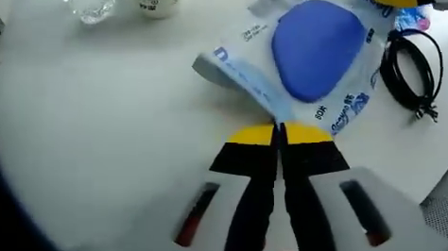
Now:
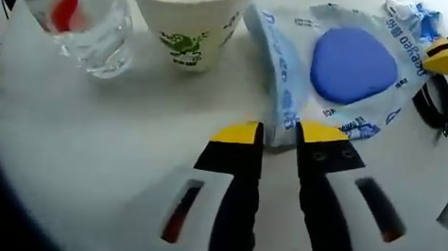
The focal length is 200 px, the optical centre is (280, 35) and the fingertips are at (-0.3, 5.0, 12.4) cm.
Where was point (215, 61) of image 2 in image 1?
[173, 9]
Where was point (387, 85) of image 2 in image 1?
[353, 55]
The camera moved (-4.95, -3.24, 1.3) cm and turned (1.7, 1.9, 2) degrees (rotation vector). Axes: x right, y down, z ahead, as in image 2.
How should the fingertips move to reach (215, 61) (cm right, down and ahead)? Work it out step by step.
Same point in image 1: (173, 9)
Lens distortion: too large to triangulate
Estimated depth ≈ 13.4 cm
Right of the camera ≈ -4.6 cm
Down from the camera ≈ 1.8 cm
Offset = (right, down, depth) - fingertips = (-4.6, 1.8, 13.4) - (-0.3, 5.0, 12.4) = (-4.3, -3.2, 1.0) cm
Between the fingers? no
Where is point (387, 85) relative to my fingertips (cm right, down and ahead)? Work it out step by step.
Same point in image 1: (353, 55)
Lens distortion: too large to triangulate
Estimated depth ≈ 17.2 cm
Right of the camera ≈ 10.5 cm
Down from the camera ≈ 4.9 cm
Offset = (right, down, depth) - fingertips = (10.5, 4.9, 17.2) - (-0.3, 5.0, 12.4) = (10.8, -0.1, 4.8) cm
Between the fingers? no
